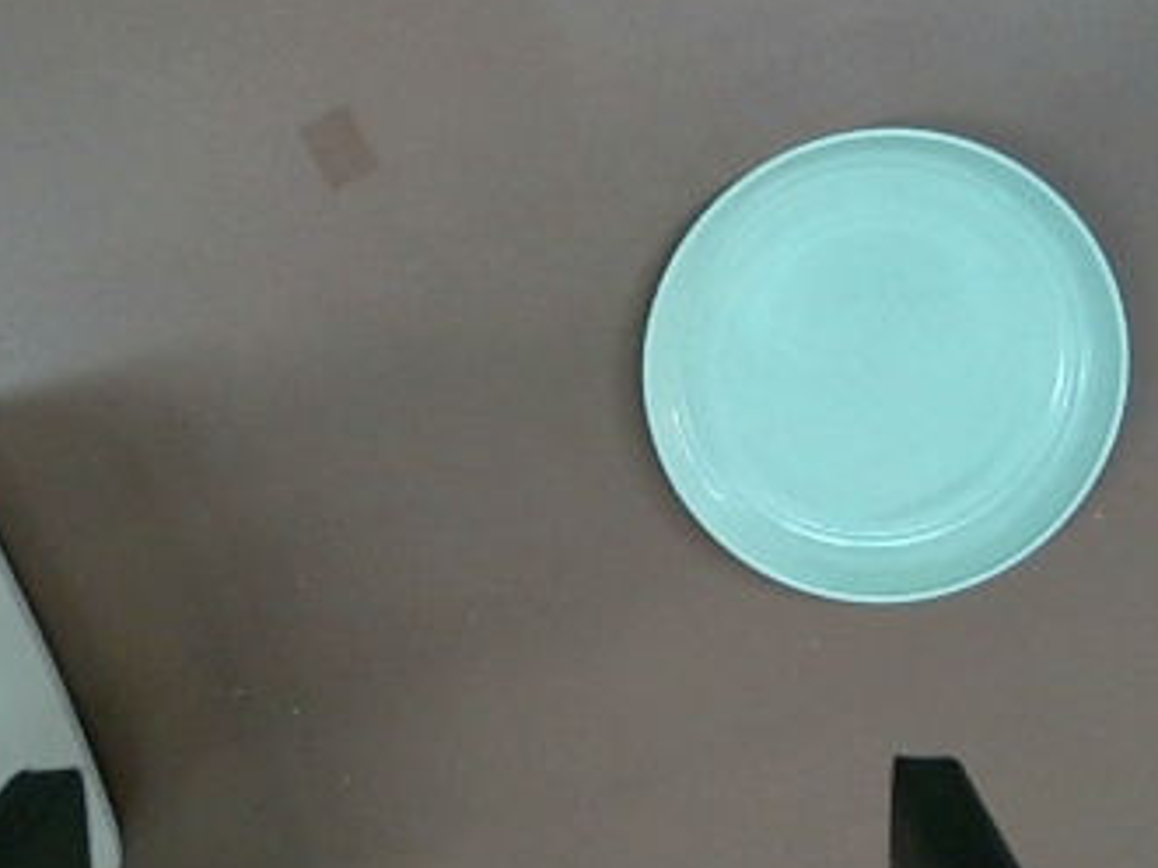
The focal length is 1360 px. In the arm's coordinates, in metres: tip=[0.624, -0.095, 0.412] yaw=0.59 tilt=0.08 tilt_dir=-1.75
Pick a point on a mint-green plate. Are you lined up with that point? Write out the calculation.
Mint-green plate: at (890, 320)
Where the gripper would land: (619, 279)
Offset right in the image ≈ 0.115 m
Offset up in the image ≈ -0.017 m
Image right, in the arm's axes = (cos(yaw), sin(yaw)) = (cos(0.59), sin(0.59)) = (0.831, 0.556)
Image up, in the arm's axes = (-sin(yaw), cos(yaw)) = (-0.556, 0.831)
Move = offset right × image right + offset up × image up = 0.115 × (0.831, 0.556) + (-0.017) × (-0.556, 0.831) = (0.105, 0.050) m
New position = tip + move = (0.624, -0.095) + (0.105, 0.050) = (0.729, -0.045) m
Distance to move = √(0.105² + 0.050²) = 0.116 m
Lined up (within 0.02 m)? 0.116 ≥ 0.02, so no
